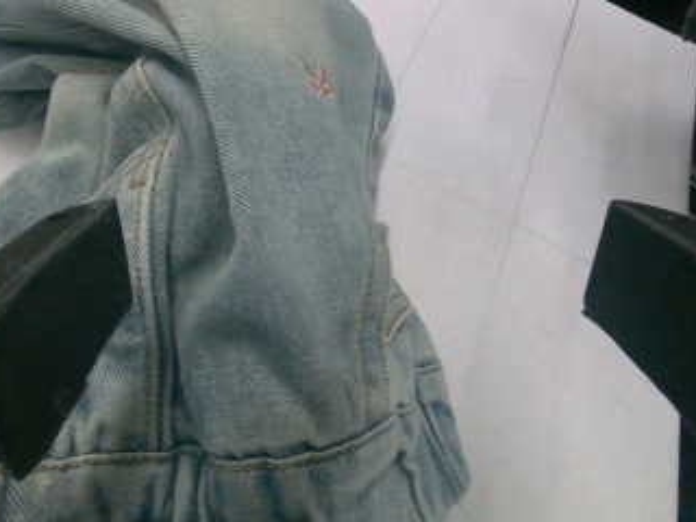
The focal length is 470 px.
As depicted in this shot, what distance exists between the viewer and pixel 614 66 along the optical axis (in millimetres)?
348

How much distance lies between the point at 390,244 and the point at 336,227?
4.56 inches

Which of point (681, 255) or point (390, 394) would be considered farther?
point (390, 394)

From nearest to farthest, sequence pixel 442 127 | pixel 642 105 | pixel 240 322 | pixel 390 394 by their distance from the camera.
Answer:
pixel 240 322 → pixel 390 394 → pixel 442 127 → pixel 642 105

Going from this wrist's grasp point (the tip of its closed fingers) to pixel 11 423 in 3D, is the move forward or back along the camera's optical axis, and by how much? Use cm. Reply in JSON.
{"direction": "back", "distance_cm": 4.9}

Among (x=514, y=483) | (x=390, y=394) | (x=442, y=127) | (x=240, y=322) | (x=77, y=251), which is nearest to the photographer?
(x=77, y=251)

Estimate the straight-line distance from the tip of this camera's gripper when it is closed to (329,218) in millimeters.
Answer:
17

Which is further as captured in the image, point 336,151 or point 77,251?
point 336,151

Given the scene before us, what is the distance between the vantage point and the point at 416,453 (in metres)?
0.15

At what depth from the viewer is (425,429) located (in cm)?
16.3

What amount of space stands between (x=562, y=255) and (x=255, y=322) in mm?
211

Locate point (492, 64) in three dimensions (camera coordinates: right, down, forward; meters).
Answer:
(0.095, -0.130, 0.315)

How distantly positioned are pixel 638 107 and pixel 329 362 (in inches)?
13.05

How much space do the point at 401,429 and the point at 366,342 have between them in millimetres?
32

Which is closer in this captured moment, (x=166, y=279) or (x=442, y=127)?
(x=166, y=279)

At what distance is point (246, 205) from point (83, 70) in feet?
0.41

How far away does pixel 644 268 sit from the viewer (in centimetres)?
8.0

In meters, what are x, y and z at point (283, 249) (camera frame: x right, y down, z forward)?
(-0.015, -0.003, 0.112)

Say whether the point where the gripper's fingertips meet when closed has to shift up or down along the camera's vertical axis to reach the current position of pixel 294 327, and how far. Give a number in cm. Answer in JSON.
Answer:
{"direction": "down", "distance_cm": 2.0}

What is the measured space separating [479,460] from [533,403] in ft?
0.13

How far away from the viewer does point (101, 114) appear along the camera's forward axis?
153 millimetres

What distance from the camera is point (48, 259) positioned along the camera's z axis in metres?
0.07

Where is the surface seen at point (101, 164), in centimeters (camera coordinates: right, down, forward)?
(-8.2, -3.2, 15.3)

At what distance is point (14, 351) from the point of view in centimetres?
5.9

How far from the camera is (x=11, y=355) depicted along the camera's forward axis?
0.192ft

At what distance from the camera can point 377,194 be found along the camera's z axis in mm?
245

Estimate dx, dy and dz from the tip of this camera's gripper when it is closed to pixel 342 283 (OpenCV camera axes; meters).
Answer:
(-0.002, 0.010, 0.014)
